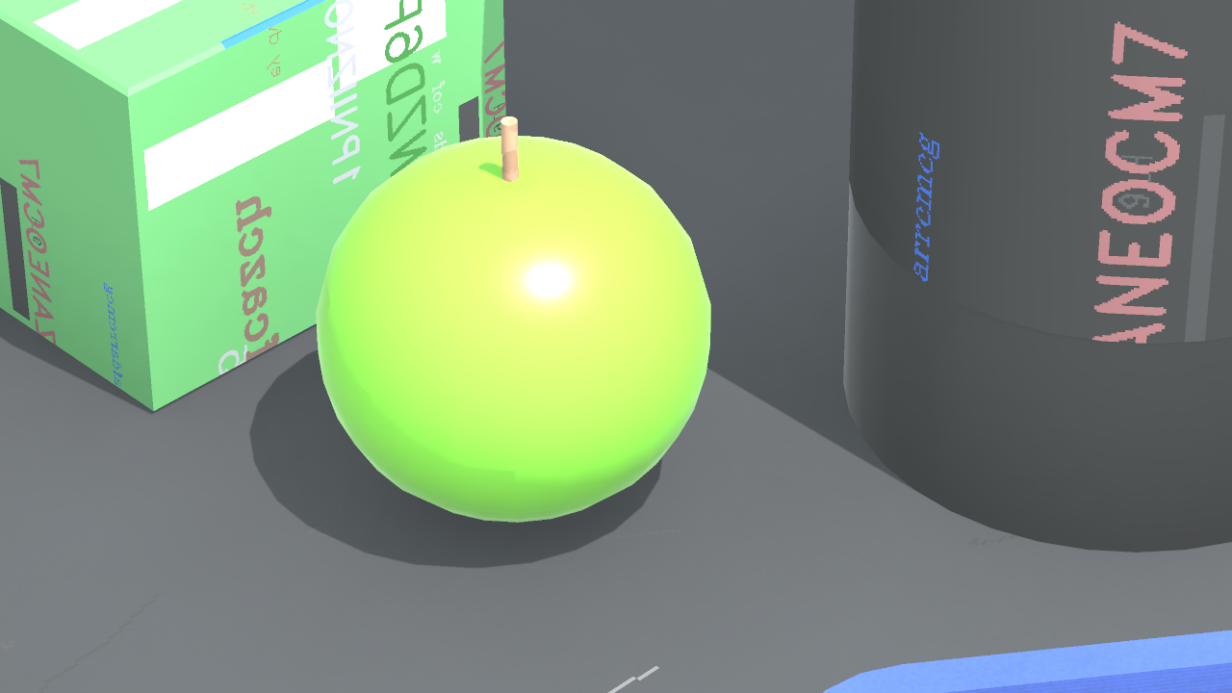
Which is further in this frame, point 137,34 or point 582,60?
point 582,60

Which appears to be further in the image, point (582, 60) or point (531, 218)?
point (582, 60)

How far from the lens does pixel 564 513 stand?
0.687m

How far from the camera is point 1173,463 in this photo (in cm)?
68.1

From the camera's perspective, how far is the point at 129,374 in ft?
2.367

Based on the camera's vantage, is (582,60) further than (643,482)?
Yes

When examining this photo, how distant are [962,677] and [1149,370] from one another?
0.320ft

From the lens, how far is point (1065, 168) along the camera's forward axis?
2.140 ft

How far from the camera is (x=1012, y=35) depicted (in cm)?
64.4

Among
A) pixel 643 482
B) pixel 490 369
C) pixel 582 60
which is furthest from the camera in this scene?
pixel 582 60

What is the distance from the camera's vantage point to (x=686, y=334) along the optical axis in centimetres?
67.7

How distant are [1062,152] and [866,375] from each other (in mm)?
70

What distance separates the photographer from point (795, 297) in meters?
0.747

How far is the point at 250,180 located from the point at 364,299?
0.051m

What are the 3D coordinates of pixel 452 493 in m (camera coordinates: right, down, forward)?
(-0.025, 0.022, 0.677)

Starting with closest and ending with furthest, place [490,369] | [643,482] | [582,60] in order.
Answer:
[490,369], [643,482], [582,60]

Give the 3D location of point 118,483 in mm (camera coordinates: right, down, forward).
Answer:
(-79, 22, 707)

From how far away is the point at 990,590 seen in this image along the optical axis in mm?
684

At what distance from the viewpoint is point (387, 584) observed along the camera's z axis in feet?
2.250

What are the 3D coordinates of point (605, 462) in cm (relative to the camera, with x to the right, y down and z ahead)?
(-0.2, 1.8, 67.4)

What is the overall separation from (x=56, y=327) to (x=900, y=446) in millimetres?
141

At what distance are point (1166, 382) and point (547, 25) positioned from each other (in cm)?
18.5

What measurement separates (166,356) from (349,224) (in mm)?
49
